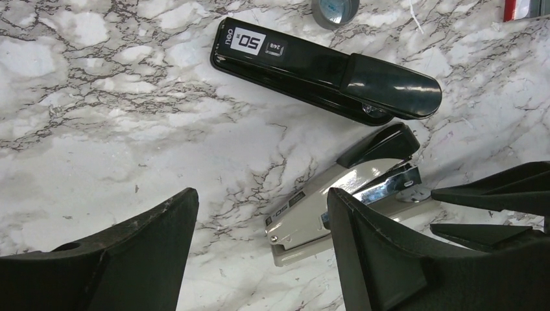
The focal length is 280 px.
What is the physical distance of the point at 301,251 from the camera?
0.234 m

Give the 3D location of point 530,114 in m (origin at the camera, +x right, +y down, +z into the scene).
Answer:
(0.247, -0.043, 0.272)

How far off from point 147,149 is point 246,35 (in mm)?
114

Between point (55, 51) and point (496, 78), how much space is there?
14.12 inches

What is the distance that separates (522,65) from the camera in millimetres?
258

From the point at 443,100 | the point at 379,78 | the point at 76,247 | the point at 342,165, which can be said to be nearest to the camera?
the point at 76,247

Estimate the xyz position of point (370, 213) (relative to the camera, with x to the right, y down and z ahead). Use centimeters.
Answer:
(3.5, 2.1, 10.6)

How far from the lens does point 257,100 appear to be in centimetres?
22.1

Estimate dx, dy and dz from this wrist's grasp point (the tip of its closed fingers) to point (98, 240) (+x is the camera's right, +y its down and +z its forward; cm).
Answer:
(-4.3, 0.4, -7.0)

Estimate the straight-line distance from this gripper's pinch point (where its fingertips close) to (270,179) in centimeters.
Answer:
8.8

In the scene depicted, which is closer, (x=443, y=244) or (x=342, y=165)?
(x=443, y=244)

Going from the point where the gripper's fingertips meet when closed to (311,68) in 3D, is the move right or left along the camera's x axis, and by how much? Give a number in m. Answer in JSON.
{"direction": "right", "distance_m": 0.028}

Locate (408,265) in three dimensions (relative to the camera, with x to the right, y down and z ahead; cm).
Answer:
(3.0, 2.4, 6.4)

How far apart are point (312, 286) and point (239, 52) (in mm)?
221

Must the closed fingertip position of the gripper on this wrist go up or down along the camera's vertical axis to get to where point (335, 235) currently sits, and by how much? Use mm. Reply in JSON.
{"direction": "down", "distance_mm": 18}

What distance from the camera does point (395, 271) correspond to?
7.0 centimetres

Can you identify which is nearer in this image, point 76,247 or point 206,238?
point 76,247

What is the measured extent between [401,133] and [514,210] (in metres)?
0.086

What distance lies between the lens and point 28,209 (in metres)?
0.207

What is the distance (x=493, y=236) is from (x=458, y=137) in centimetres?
9.6

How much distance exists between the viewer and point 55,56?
18.9 cm

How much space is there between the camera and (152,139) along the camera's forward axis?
212 mm

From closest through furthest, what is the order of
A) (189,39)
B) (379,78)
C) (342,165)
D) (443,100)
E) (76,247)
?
(76,247)
(379,78)
(189,39)
(342,165)
(443,100)

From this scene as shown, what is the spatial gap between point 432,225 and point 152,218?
227mm

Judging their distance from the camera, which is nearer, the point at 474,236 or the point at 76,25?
the point at 76,25

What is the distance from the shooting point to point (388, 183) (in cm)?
23.3

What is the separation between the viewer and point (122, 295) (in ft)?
0.239
